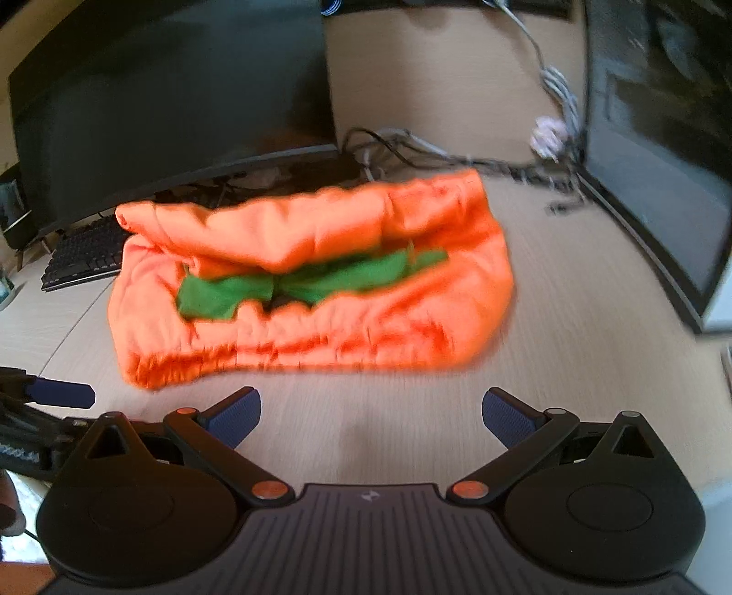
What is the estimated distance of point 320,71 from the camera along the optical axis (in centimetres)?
33.3

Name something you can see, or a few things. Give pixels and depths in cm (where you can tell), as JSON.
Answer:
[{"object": "dark monitor", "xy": [174, 101], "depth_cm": 37.6}, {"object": "keyboard", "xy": [83, 256], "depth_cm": 44.4}, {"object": "computer case", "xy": [663, 137]}]

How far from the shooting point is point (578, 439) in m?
0.073

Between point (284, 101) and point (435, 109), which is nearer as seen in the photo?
point (284, 101)

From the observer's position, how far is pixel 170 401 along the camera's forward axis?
0.247 m

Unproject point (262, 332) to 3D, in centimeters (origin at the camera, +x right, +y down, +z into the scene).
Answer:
(-8.0, 1.5, 24.8)

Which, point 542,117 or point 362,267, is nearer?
point 362,267

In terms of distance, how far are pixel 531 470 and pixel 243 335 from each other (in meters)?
0.227

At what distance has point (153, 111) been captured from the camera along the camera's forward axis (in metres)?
0.388

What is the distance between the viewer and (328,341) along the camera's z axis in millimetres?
248

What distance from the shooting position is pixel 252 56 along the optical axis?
0.328 meters

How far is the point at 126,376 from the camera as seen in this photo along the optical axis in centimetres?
23.5

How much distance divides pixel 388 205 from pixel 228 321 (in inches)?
6.25

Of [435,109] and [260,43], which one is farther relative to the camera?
[435,109]

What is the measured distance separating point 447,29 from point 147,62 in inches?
19.43

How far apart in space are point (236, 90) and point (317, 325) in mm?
354

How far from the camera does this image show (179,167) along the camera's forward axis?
439mm

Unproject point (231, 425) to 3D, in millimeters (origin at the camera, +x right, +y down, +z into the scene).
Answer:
(-46, 38, 103)
